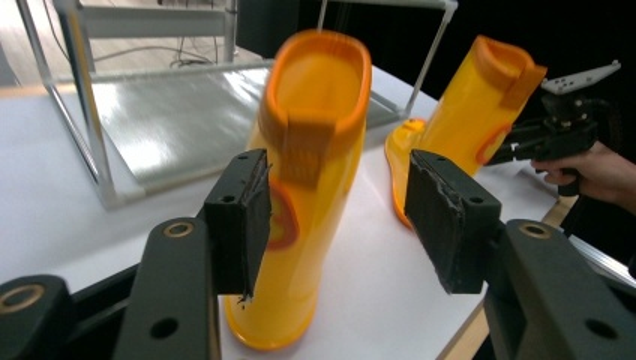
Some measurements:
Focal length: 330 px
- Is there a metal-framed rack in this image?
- Yep
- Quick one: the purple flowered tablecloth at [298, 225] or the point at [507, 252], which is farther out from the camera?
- I can't find the purple flowered tablecloth in this picture.
